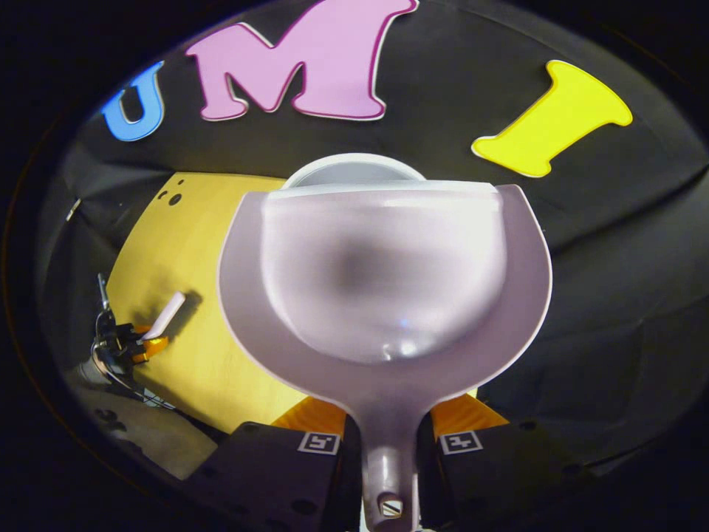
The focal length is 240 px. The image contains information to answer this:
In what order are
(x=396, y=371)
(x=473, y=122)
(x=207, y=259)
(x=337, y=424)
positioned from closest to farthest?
(x=337, y=424) < (x=396, y=371) < (x=473, y=122) < (x=207, y=259)

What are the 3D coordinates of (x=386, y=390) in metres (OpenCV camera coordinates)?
(0.015, 0.077, 0.111)

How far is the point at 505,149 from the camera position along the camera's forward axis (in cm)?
27.8

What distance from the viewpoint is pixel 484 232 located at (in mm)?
154

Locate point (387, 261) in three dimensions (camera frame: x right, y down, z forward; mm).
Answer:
(23, -4, 162)

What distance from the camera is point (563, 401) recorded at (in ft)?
1.19

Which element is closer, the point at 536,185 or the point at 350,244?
the point at 350,244

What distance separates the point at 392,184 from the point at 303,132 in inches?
12.91

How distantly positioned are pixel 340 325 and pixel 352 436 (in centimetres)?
8.8

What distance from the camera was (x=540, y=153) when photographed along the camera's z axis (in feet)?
0.81

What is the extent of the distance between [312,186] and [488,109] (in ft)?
0.89

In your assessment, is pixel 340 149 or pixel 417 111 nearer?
pixel 417 111

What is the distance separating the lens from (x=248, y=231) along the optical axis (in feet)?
0.54

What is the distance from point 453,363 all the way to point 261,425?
0.366 ft

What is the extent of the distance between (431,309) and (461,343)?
0.110 feet

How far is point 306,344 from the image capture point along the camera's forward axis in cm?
15.1

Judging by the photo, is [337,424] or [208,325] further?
[208,325]

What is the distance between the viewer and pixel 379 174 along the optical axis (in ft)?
1.21

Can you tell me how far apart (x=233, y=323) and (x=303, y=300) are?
56 mm

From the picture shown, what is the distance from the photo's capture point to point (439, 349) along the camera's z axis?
0.458ft

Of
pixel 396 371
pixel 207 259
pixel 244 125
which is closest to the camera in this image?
pixel 396 371

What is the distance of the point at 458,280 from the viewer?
0.496 ft

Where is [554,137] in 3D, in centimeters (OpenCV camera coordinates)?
(27.9, -21.9, 19.9)
